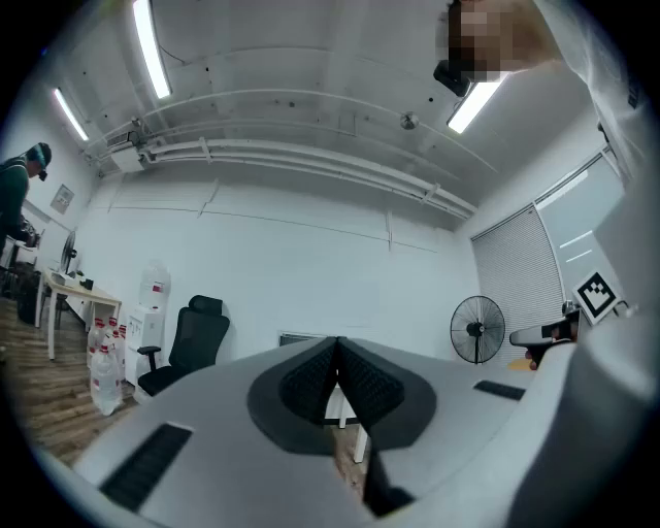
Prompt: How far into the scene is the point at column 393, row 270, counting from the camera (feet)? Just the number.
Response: 5.8

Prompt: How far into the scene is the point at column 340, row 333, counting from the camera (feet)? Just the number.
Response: 4.7

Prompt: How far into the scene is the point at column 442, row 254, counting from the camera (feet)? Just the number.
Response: 6.7

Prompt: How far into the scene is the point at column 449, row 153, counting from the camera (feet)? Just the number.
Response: 6.1

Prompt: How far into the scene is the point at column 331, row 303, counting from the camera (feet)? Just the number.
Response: 5.0

